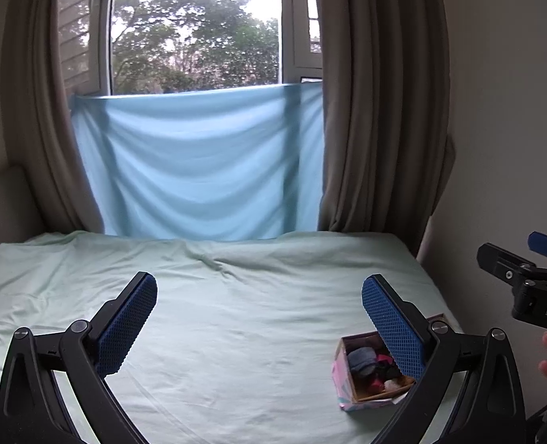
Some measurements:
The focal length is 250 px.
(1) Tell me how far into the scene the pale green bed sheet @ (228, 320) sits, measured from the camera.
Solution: 68.0cm
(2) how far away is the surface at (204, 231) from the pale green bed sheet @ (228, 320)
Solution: 65.5cm
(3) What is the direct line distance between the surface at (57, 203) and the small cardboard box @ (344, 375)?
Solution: 138.7cm
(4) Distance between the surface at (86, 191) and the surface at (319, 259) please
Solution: 114.9cm
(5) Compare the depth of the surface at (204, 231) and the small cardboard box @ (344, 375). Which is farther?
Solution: the surface at (204, 231)
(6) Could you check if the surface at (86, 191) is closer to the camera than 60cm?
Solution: no
